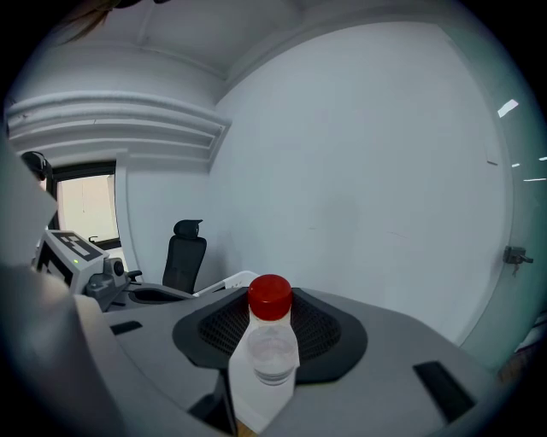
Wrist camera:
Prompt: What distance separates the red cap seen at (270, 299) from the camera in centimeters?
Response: 8.6 cm

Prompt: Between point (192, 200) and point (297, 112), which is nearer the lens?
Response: Point (297, 112)

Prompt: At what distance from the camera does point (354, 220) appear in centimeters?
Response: 59.7 cm

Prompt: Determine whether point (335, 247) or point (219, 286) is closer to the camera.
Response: Point (219, 286)

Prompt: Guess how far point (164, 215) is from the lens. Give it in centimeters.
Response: 114.6 cm

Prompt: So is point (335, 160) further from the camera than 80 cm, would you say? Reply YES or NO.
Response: NO

